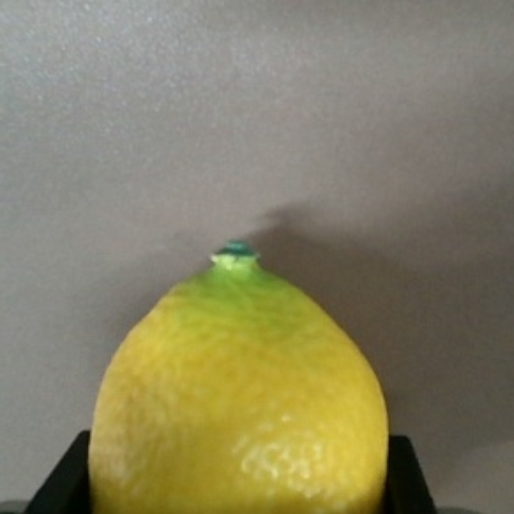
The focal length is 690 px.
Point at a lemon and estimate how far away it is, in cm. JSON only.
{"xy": [239, 444], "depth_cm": 12.1}
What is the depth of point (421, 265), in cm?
15.5
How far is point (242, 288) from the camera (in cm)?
13.9
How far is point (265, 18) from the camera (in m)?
0.140
